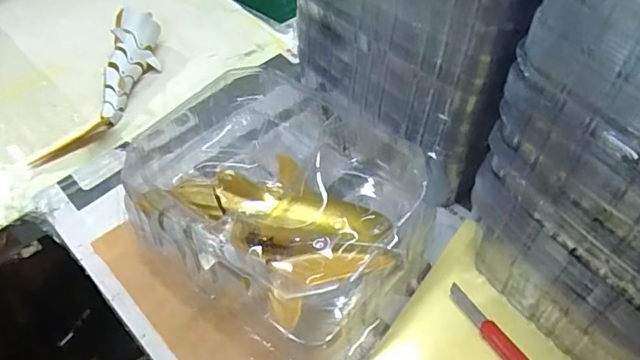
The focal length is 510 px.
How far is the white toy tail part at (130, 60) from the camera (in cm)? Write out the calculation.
Endpoints: (135, 9), (112, 126)
True size ≈ 12.7 cm
Apparent size = √((135 - 112)² + (126 - 9)²) = 119 px
Distance = focal length × true size / apparent size = 510 × 12.7 / 119 = 54.4 cm
